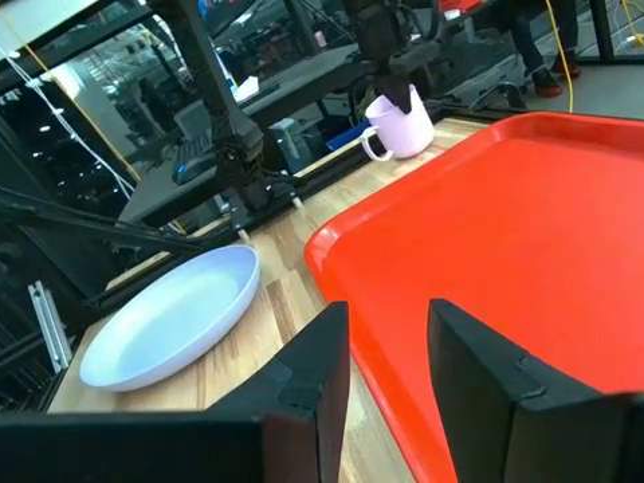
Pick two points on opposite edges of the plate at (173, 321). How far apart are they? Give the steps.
Actual size ~ 24.0 cm
Edges: (90, 384), (258, 258)
Size in the image = sqrt((258 - 90)**2 + (384 - 258)**2) = 210 px
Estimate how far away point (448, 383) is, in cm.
8.6
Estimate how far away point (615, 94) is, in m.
2.47
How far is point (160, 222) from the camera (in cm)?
104.7
